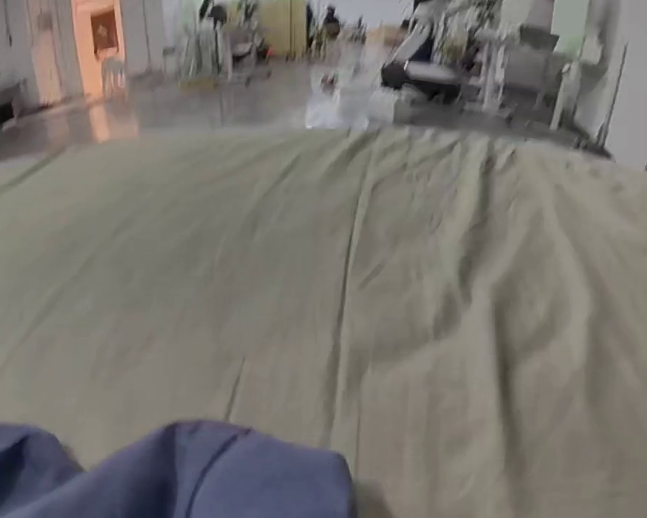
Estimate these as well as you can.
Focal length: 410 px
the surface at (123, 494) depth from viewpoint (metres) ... 0.147
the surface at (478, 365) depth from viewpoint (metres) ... 0.238
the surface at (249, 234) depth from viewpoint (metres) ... 0.389
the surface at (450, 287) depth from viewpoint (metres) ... 0.310
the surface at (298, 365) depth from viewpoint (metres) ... 0.243
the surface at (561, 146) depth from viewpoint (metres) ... 2.730
